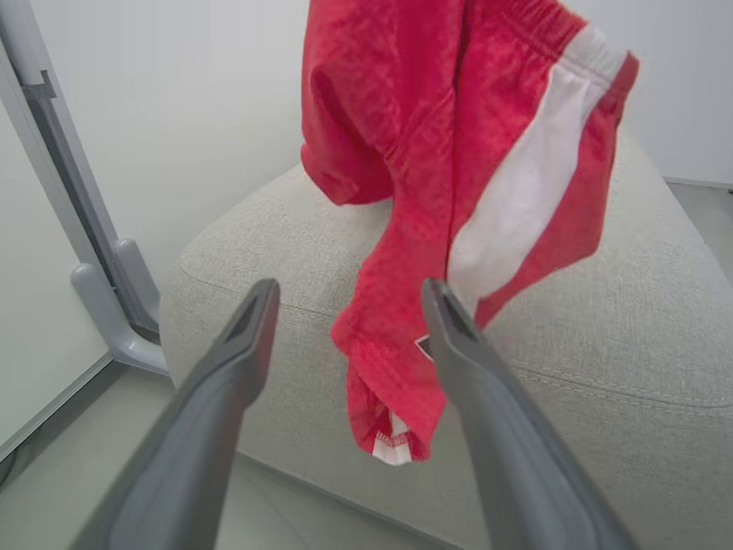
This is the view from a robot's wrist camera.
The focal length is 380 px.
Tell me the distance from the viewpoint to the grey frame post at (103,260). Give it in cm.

60.1 cm

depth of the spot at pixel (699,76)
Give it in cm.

96.0 cm

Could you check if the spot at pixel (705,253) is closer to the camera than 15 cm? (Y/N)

N

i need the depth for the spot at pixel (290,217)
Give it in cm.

40.3 cm

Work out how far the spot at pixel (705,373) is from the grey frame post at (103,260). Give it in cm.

75.3 cm

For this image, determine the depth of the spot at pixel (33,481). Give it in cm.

52.7 cm

